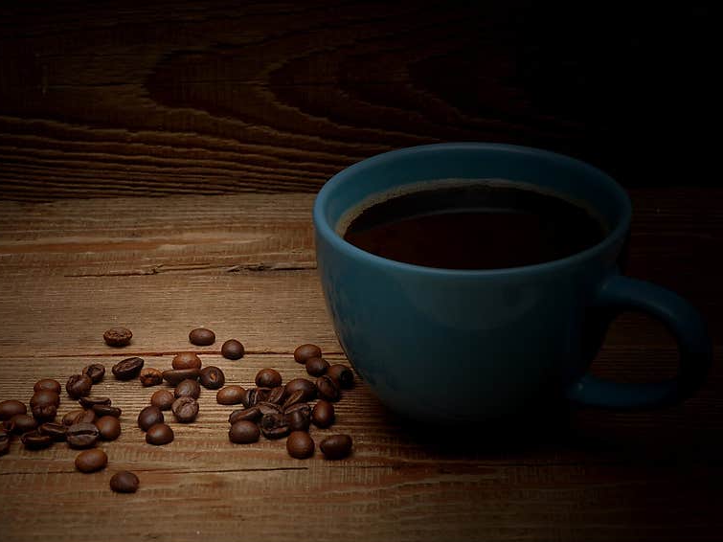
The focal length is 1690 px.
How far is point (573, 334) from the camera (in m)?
0.505
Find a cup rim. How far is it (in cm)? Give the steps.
Location: (468, 274)
Opposite edges: (313, 208), (629, 214)
Apparent size = √((629 − 313)² + (214 − 208)²) = 316 px
Physical size ≈ 9.6 cm
Depth = focal length × physical size ÷ apparent size = 1690 × 9.6 ÷ 316 = 51.3 cm
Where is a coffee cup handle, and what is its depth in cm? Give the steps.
Location: (676, 325)
Opposite edges: (626, 407), (672, 292)
Apparent size = √((672 − 626)² + (407 − 292)²) = 124 px
Physical size ≈ 3.7 cm
Depth = focal length × physical size ÷ apparent size = 1690 × 3.7 ÷ 124 = 50.4 cm
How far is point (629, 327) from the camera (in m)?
0.614
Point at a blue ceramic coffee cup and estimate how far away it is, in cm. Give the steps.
Location: (491, 309)
Opposite edges: (319, 258), (710, 352)
Apparent size = √((710 − 319)² + (352 − 258)²) = 402 px
Physical size ≈ 12.1 cm
Depth = focal length × physical size ÷ apparent size = 1690 × 12.1 ÷ 402 = 50.9 cm
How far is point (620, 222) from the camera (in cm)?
51.2
